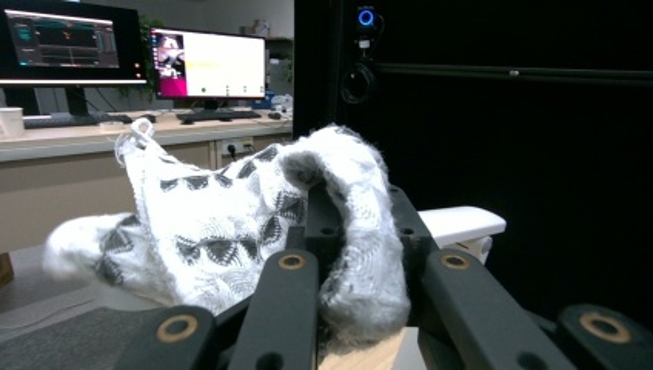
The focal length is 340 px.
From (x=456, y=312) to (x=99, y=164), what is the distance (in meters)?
1.567

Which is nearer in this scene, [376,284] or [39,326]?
[376,284]

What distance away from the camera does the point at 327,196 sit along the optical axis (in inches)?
3.83

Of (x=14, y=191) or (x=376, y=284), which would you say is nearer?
(x=376, y=284)

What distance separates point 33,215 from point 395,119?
143.6 cm

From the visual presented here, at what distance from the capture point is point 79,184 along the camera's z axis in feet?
4.247

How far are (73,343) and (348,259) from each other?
1.645 m

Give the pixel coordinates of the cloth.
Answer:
(208, 224)

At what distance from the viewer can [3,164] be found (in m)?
1.130

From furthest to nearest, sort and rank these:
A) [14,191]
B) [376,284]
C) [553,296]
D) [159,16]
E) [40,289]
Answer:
[159,16] → [40,289] → [14,191] → [553,296] → [376,284]

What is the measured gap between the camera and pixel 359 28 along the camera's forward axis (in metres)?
1.366

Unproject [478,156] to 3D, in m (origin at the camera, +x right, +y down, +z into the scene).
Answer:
(0.538, -0.103, 1.178)

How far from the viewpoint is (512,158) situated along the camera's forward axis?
43.30 inches

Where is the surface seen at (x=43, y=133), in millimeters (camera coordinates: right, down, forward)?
(-1084, -201, 1273)

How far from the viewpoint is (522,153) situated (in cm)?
107.3

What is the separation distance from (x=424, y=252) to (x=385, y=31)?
4.711 feet

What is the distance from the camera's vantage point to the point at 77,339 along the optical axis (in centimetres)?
128.3

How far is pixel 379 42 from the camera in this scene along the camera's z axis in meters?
1.375
